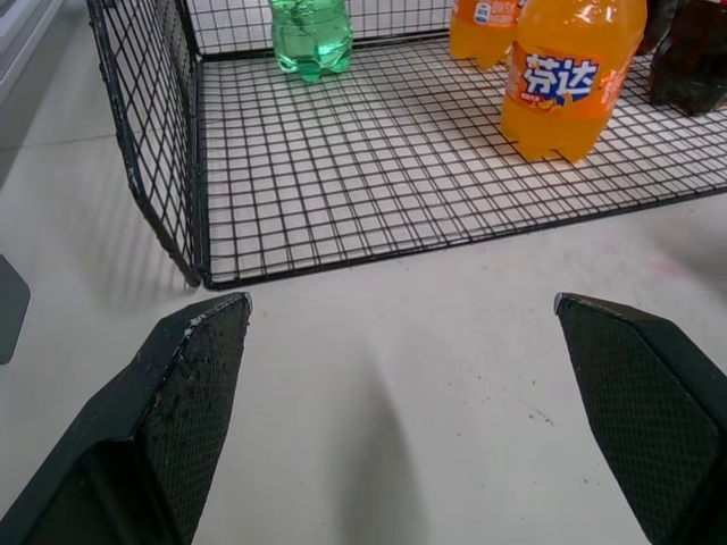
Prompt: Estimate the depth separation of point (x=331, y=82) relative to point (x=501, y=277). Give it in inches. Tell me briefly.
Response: 5.5 inches.

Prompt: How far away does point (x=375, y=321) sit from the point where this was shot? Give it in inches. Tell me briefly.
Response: Its depth is about 7.4 inches.

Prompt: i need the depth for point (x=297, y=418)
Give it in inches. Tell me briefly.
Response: 6.2 inches.

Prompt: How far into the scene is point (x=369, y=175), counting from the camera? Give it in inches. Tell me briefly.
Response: Roughly 10.4 inches from the viewpoint.

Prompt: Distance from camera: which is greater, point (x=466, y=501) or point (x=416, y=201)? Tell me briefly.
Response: Looks like point (x=416, y=201).

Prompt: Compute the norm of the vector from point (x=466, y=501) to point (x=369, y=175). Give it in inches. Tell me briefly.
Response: approx 7.2 inches

